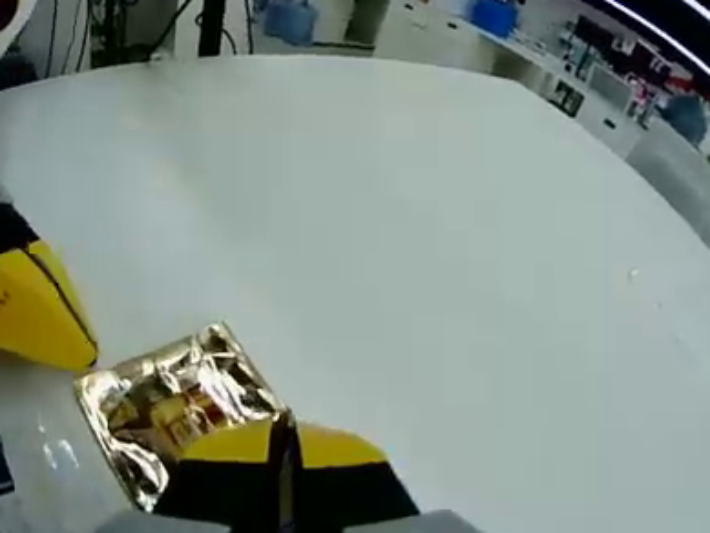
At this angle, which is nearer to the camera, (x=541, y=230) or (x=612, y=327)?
(x=612, y=327)

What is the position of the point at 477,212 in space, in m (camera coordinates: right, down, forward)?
(0.090, -0.038, 0.269)

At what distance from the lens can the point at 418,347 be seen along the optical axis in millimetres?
168

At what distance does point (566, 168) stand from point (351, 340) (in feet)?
1.40

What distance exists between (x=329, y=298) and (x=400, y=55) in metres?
2.72

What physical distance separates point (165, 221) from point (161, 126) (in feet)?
0.34

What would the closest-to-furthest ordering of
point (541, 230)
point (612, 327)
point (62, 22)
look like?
point (612, 327) < point (541, 230) < point (62, 22)

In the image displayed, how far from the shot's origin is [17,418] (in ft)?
0.28

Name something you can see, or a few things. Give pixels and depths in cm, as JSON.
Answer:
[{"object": "crinkled gold foil sachet", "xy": [174, 404], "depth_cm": 11.5}, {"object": "white table", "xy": [475, 236], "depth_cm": 24.6}]

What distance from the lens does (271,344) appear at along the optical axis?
0.479 feet

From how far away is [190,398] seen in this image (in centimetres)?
11.9

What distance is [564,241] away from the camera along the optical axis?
0.29 m

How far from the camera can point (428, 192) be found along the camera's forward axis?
26.6 cm

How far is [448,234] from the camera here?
0.24 m

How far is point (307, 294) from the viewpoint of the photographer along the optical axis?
16.9 centimetres

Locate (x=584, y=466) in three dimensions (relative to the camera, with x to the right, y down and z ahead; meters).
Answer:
(0.119, 0.098, 0.146)

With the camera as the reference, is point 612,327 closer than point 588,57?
Yes

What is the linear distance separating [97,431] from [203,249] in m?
0.10
